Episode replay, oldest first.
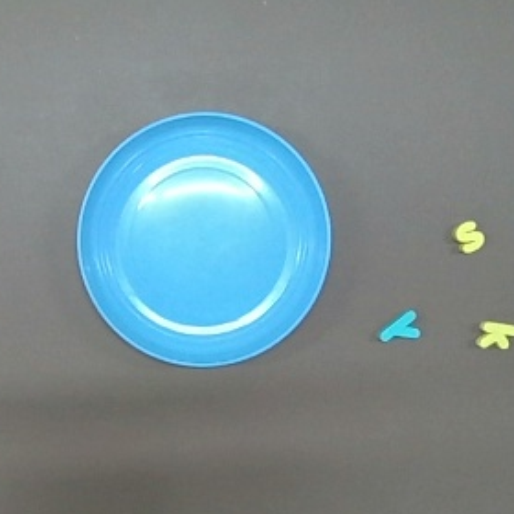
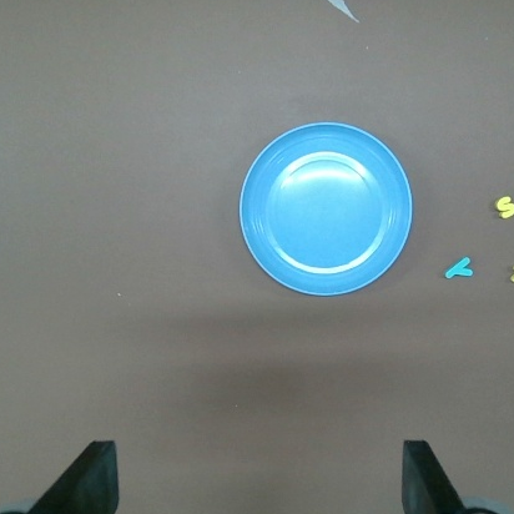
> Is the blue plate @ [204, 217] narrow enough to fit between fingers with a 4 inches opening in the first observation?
No.
